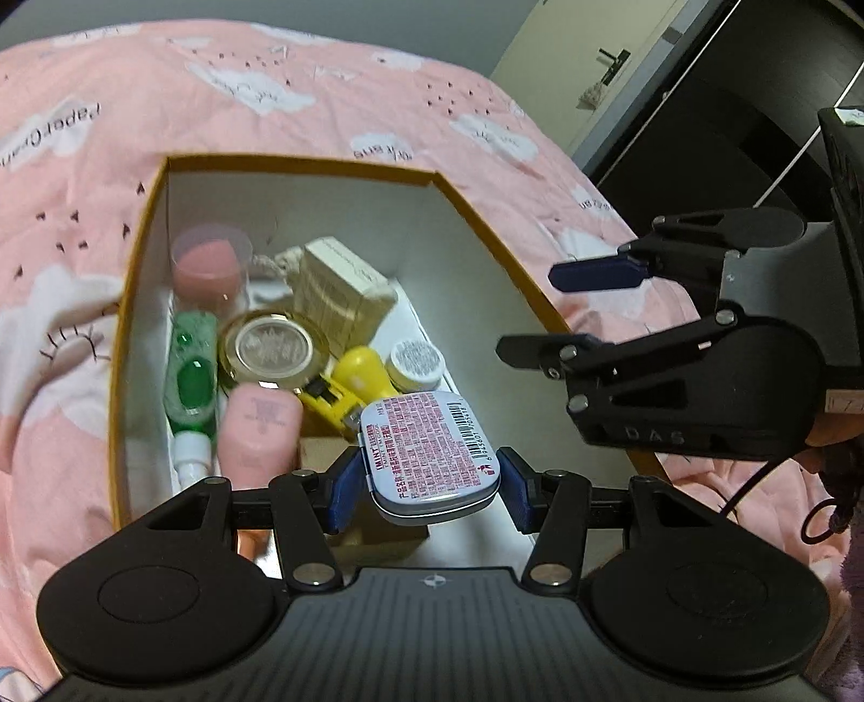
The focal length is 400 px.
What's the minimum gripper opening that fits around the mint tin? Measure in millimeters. 44mm
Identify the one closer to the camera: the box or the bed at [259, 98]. the box
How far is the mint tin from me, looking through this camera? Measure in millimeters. 136mm
